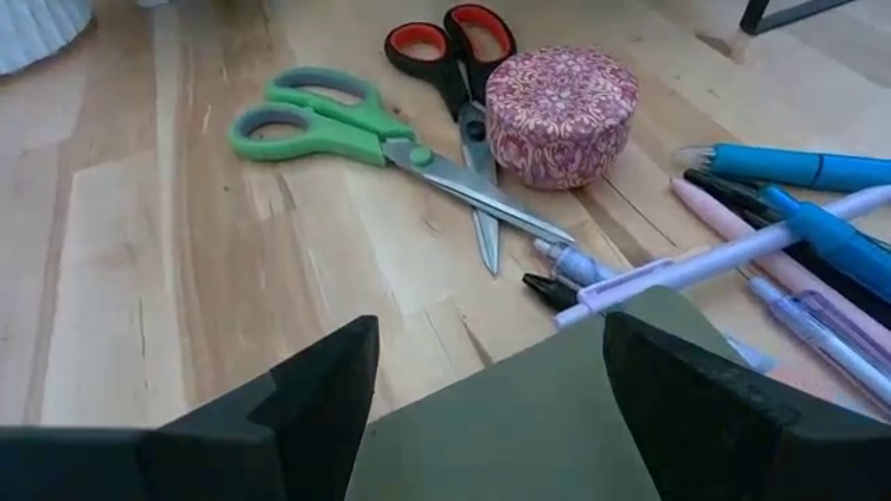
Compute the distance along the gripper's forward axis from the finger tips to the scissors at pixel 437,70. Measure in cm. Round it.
Roughly 18 centimetres.
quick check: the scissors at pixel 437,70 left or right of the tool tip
Left.
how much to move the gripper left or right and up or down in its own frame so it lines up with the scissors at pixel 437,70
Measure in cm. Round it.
Left: 2 centimetres; up: 6 centimetres.
